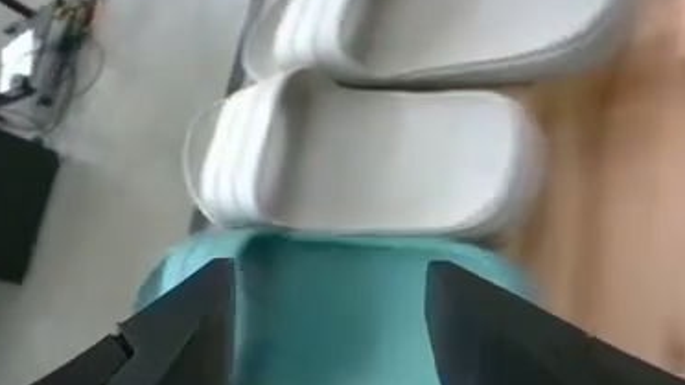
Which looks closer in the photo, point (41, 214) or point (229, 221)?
point (229, 221)

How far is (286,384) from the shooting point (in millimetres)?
315

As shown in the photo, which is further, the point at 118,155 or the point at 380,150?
the point at 118,155

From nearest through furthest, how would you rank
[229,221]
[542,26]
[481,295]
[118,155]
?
1. [481,295]
2. [542,26]
3. [229,221]
4. [118,155]

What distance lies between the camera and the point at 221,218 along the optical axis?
0.361 metres

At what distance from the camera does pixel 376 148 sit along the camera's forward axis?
1.110 feet

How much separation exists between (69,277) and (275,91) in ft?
7.229

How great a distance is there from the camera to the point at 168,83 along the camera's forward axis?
7.482ft

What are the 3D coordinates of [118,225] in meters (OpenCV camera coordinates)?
(-0.845, 0.125, 2.172)

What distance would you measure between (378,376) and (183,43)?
2.227m

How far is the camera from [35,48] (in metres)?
2.816

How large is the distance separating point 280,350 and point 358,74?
0.159 m

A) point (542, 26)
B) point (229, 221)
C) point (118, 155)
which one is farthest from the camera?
point (118, 155)

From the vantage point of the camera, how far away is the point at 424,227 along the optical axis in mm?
300

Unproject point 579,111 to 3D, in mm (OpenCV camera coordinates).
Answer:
(134, -46, 355)

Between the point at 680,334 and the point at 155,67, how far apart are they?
2352mm

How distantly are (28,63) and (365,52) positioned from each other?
298.2 cm

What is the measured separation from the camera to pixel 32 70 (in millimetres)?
2789

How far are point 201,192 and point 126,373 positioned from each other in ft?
1.068

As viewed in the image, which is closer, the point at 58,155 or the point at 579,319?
the point at 579,319

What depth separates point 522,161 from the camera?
0.917 feet

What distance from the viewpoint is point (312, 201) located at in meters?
0.346

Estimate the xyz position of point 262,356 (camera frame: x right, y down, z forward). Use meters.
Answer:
(-0.044, 0.088, 0.319)
